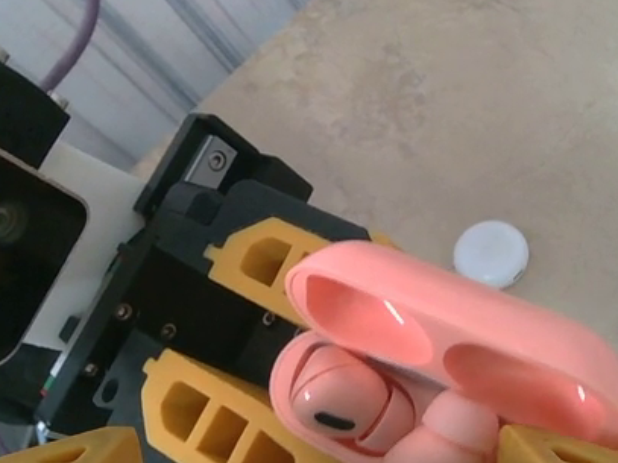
In an upside-down mirrored copy of this picture, flipped only top to bottom, which half holds the part of the pink charging case located at column 419, row 359: right or left? Answer: Right.
Relative to the pink charging case located at column 419, row 359, is steering to the left a move toward or away from it? Answer: Away from.
